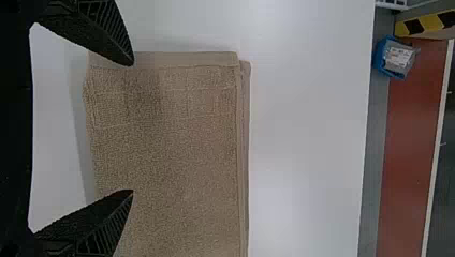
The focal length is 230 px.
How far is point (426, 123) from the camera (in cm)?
211.7
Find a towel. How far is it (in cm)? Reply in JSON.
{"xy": [171, 145], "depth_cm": 25.1}
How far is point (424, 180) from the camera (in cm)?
225.8
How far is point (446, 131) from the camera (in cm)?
232.5
